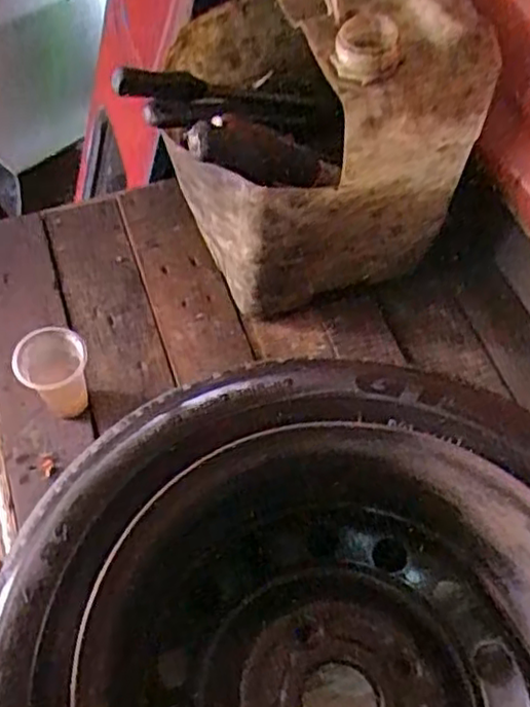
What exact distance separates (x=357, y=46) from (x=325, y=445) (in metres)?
0.338

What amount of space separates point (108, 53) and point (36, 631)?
3.429 feet

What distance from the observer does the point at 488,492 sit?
553 mm

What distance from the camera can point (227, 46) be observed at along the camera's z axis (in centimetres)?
84.0

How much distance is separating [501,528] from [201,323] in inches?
16.51

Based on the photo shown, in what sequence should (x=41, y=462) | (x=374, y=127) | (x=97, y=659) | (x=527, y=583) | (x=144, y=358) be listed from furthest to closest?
(x=144, y=358) > (x=41, y=462) > (x=374, y=127) > (x=527, y=583) > (x=97, y=659)

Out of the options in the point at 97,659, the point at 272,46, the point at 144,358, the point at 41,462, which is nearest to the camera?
the point at 97,659

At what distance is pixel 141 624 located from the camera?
20.31 inches

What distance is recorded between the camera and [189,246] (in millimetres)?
864

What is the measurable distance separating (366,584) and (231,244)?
369 millimetres

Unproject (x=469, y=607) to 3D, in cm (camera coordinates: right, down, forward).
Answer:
(17.8, 22.2, 62.0)

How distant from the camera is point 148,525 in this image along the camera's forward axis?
520 mm

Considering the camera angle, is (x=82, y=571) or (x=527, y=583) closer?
(x=82, y=571)

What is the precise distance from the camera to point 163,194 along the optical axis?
929 millimetres

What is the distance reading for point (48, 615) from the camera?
18.63 inches

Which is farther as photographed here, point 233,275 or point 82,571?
point 233,275

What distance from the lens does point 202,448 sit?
0.555 meters

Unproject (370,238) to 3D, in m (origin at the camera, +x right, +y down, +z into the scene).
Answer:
(0.110, -0.119, 0.770)

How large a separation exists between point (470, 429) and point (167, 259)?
1.438 feet

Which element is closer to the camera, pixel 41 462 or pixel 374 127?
pixel 374 127

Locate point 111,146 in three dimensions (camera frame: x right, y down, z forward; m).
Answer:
(-0.286, -0.382, 1.332)

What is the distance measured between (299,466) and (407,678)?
18.9 cm

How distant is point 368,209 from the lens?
0.726m
